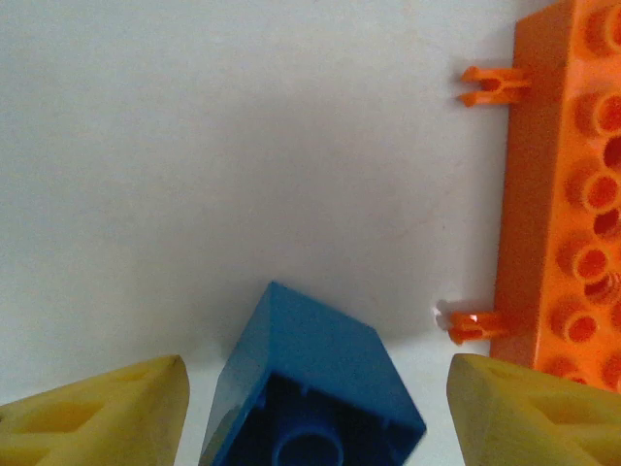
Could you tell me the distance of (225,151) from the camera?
9.3 cm

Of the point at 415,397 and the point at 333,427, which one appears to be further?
the point at 415,397

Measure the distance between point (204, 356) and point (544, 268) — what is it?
90 mm

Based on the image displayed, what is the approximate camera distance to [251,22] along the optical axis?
0.09m

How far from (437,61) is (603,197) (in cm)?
4.9

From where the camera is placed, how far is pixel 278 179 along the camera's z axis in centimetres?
9.5

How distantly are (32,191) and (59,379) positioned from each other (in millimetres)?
51

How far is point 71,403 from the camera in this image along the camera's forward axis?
0.232 feet

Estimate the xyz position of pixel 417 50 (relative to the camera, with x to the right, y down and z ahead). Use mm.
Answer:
(26, -44, 91)

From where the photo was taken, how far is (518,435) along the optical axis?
6.3 cm

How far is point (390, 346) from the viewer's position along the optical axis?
0.11 meters

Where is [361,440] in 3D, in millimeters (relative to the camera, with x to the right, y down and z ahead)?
(9, 39, 71)

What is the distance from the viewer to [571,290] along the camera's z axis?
90 mm

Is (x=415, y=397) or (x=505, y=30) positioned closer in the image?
(x=505, y=30)

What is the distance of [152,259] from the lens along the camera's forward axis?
0.318ft

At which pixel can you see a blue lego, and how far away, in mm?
(310,383), 62 mm

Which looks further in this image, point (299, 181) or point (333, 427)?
point (299, 181)

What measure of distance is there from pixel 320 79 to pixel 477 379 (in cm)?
7.5
